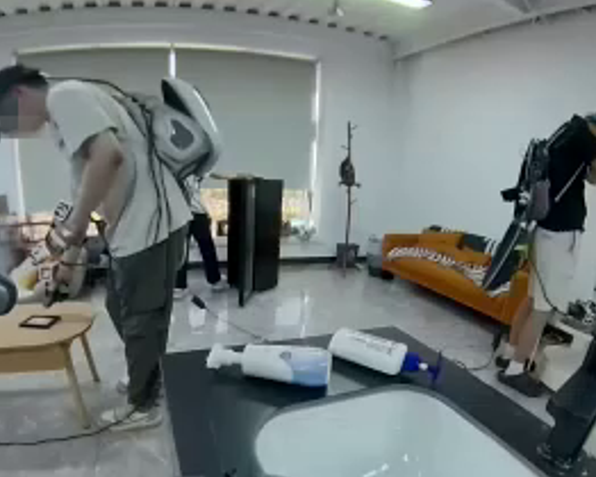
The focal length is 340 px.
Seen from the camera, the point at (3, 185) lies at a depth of 2.90 m.
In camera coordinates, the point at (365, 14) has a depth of 3.64 m.
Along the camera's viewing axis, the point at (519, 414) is 0.41 m out.
